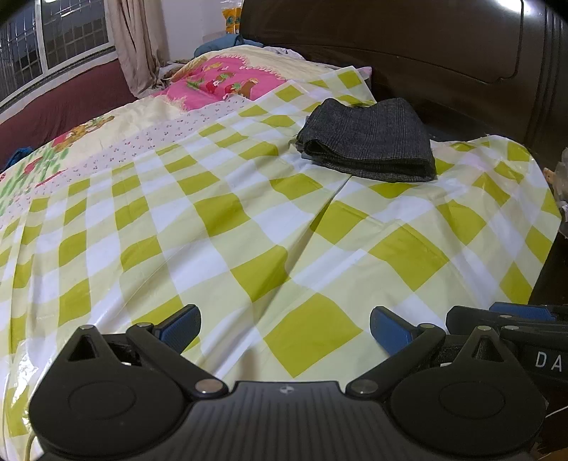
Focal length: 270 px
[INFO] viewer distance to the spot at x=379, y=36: 23.3 inches
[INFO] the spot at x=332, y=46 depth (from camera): 29.6 inches
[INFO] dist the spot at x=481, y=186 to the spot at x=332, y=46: 31.4 inches
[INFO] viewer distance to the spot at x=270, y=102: 23.5 inches
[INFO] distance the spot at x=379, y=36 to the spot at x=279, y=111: 17.8 inches
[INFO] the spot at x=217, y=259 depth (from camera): 10.6 inches
